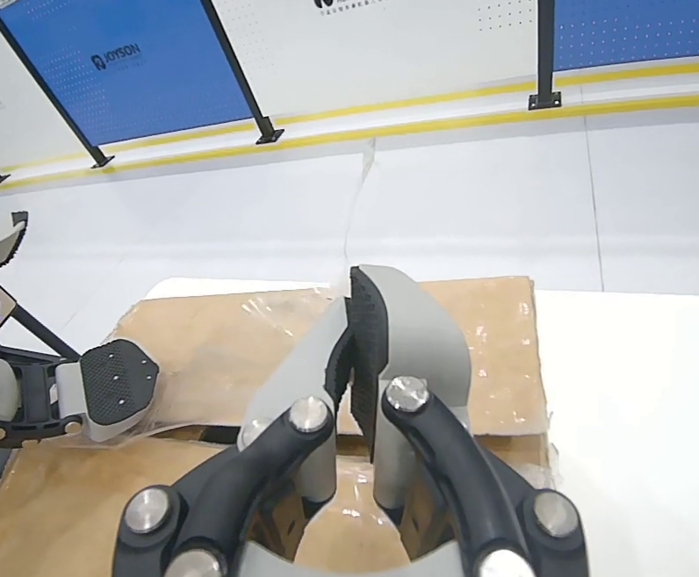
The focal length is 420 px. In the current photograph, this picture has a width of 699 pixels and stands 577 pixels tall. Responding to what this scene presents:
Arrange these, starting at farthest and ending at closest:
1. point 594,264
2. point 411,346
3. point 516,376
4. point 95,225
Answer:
point 95,225 → point 594,264 → point 516,376 → point 411,346

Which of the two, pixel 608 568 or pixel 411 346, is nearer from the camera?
pixel 411 346

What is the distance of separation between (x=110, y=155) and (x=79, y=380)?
10.071 feet

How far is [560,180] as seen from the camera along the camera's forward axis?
4.811 feet

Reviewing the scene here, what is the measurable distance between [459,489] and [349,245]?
4.836 ft

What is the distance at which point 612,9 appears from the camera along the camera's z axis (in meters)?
1.556

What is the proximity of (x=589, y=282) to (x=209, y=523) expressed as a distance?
4.184 ft

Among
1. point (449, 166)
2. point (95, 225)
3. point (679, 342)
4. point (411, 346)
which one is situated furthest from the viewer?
point (95, 225)

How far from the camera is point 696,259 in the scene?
1.082 meters

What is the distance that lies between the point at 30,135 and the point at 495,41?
9.775ft

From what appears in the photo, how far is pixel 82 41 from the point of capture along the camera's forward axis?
2233 millimetres

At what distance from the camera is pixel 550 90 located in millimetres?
1830

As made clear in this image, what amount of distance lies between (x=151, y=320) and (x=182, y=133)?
2.567 metres

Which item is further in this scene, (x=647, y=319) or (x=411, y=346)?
(x=647, y=319)

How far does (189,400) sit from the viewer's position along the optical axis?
0.271 meters

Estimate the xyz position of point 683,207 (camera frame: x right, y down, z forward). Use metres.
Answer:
(1.014, -0.234, 1.213)

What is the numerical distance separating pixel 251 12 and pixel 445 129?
105.4 cm

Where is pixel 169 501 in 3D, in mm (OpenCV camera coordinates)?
(-30, 36, 72)

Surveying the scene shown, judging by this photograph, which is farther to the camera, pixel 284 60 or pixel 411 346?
pixel 284 60

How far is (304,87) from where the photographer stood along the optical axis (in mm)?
2132

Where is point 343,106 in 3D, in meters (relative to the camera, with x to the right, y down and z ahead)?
(-0.036, -0.903, 2.155)

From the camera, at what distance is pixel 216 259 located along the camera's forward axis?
5.588 feet

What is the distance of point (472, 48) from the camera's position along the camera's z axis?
1810mm
